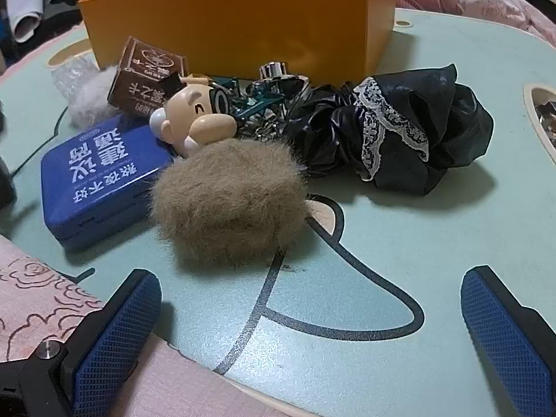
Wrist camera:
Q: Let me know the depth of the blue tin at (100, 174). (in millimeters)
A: ~135 mm
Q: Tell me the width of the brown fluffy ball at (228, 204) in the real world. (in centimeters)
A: ~5.5 cm
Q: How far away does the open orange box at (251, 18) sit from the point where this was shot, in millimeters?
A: ~196 mm
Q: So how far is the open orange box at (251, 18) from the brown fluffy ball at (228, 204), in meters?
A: ~0.130 m
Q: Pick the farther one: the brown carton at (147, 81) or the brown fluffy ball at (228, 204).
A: the brown carton
